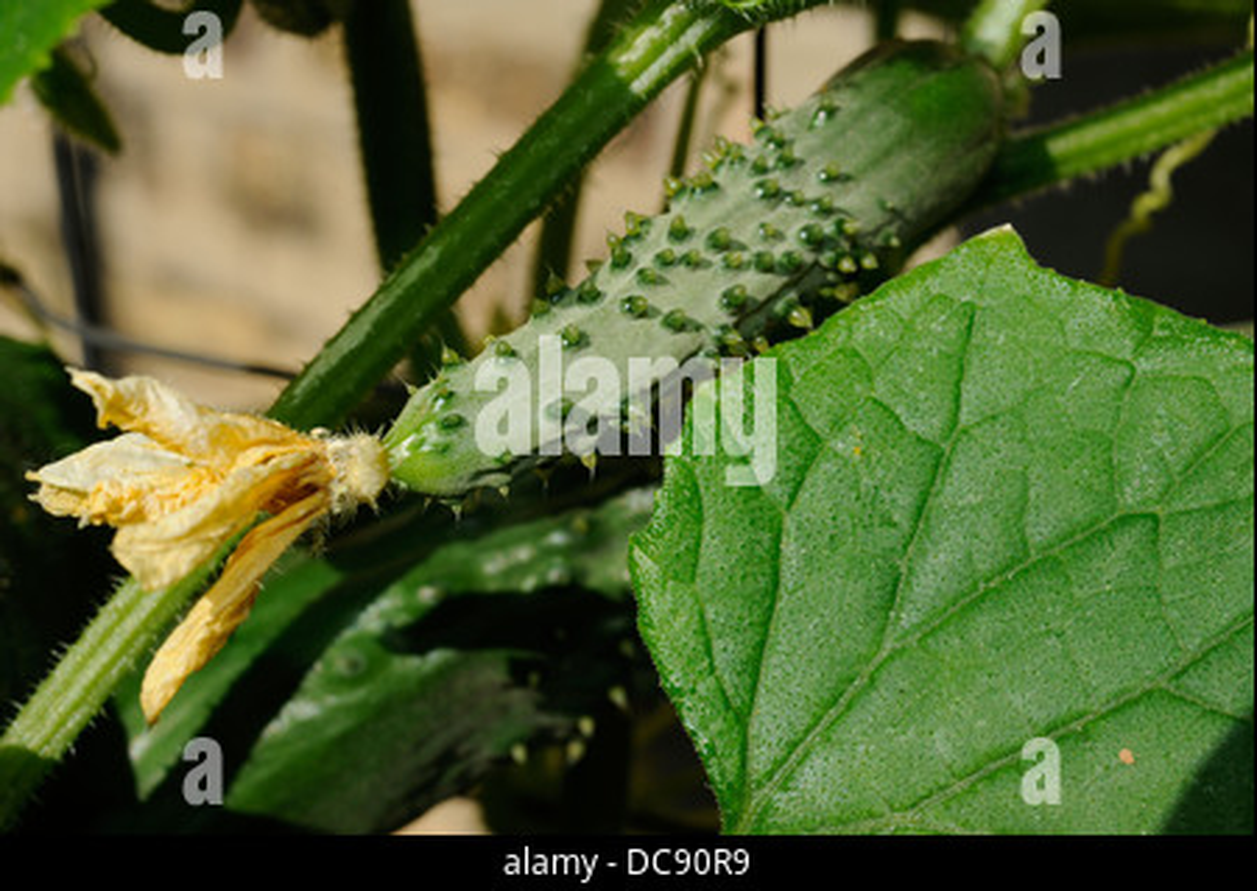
Measured point to point, the spot at x=1082, y=456 and the cucumber at x=727, y=261 are 0.049 m apart.
In camera coordinates, the cucumber at x=727, y=261 has a depth of 0.264 m.
The distance from the camera to the yellow flower at x=202, y=504 is 0.235 m.
The estimated depth of the spot at x=1082, y=456 from the camera is 0.243 m.
Straight-line distance, the spot at x=1015, y=269 to the yellow flower at x=202, y=504: 0.091 m.
